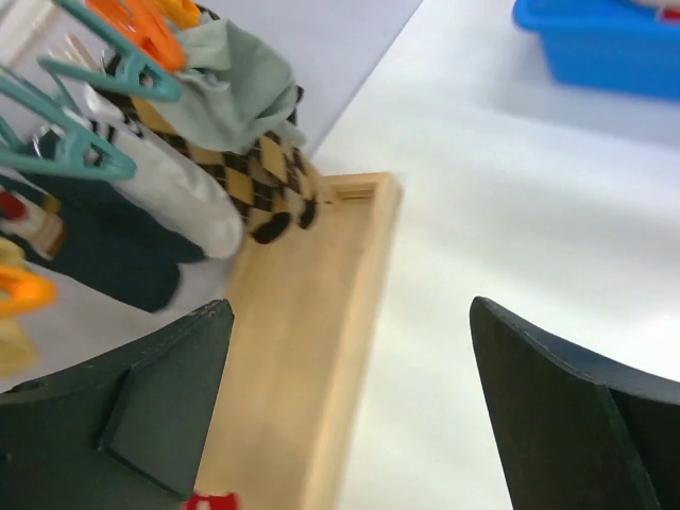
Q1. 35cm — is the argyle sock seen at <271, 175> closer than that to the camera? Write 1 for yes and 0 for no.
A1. 0

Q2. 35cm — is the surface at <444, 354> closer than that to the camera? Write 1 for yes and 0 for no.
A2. 0

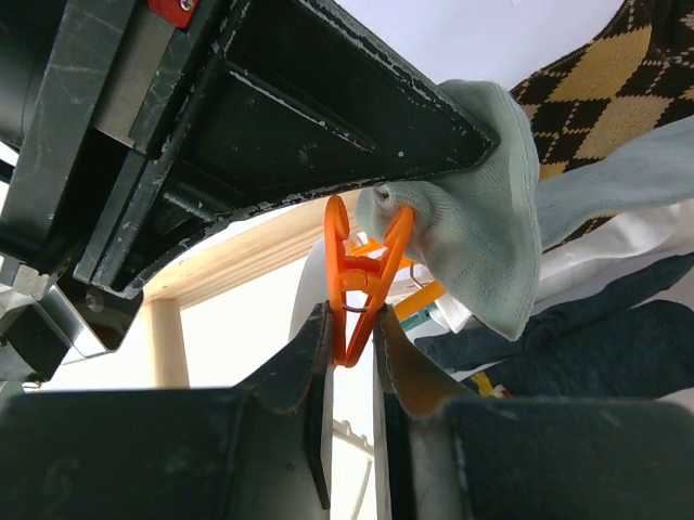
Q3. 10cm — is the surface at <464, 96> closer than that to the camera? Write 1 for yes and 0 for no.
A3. 0

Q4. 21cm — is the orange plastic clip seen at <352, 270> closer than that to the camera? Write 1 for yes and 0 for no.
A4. 1

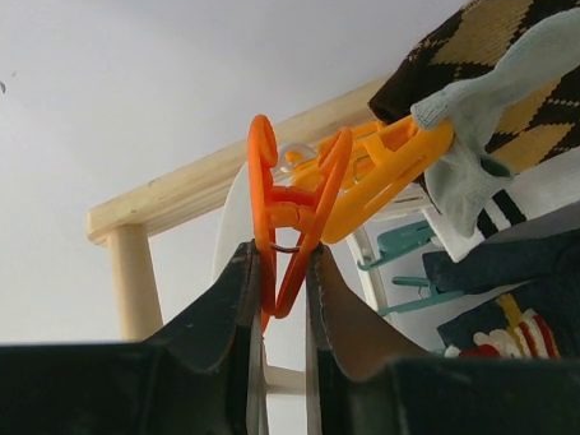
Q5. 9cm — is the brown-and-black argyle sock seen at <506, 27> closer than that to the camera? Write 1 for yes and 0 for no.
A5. 0

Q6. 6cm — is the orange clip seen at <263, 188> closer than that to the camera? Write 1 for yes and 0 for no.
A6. 0

